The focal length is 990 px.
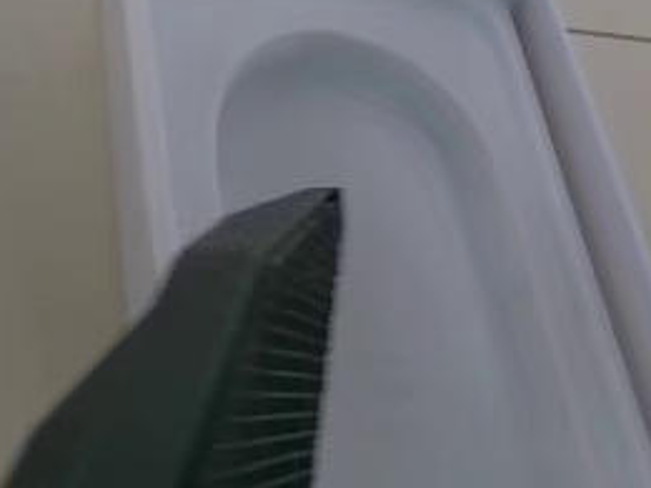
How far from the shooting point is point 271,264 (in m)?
0.08

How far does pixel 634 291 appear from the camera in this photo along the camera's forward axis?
198 mm

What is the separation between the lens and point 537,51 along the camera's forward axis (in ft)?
0.73

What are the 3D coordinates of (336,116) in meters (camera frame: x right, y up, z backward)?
(0.003, 0.025, -0.195)

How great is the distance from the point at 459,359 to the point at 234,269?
10.6 cm

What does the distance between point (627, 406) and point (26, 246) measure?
11.0 centimetres

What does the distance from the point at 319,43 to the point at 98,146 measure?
5.1 centimetres

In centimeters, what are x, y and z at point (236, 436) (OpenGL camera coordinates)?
(-0.6, -1.3, -7.0)

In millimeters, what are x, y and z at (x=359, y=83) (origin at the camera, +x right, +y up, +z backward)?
(7, 33, -201)

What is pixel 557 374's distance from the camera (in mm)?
184

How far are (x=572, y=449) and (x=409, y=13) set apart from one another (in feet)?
0.32

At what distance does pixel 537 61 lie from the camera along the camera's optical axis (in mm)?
222

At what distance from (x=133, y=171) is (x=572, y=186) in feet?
0.31

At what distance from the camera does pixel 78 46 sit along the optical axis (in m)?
0.18

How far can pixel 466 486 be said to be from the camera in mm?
169

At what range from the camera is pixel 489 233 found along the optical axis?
0.19 m

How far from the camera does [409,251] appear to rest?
7.37 inches

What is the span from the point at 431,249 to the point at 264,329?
117 millimetres
